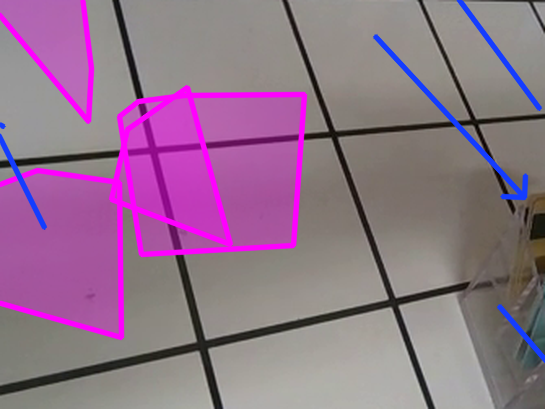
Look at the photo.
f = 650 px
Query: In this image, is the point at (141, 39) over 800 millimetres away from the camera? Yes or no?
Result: No
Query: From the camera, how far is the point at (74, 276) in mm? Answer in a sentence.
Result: It's 282 millimetres away.
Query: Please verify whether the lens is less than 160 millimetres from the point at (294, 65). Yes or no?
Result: No
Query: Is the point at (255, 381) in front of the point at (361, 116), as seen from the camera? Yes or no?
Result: Yes
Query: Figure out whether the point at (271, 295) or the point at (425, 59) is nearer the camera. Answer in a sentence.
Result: It's the point at (271, 295).
